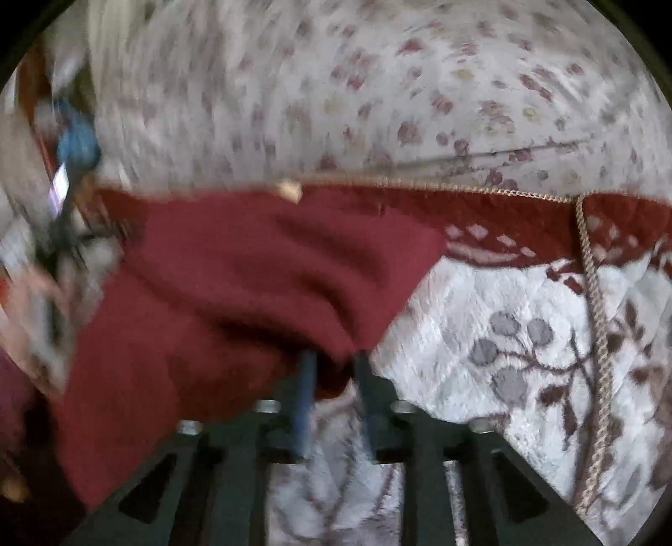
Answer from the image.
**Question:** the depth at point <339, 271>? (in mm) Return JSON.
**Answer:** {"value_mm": 164}

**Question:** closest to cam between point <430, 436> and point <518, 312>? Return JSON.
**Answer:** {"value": "point <430, 436>"}

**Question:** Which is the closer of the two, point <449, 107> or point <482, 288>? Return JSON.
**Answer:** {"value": "point <482, 288>"}

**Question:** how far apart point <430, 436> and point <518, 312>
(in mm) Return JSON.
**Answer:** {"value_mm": 154}

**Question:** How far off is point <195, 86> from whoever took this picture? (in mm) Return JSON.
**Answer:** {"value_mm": 328}

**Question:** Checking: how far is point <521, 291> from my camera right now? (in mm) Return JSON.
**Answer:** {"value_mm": 172}

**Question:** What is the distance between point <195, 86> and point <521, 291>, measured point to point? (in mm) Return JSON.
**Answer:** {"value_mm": 594}

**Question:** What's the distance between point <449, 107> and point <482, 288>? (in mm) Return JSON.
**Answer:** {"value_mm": 224}

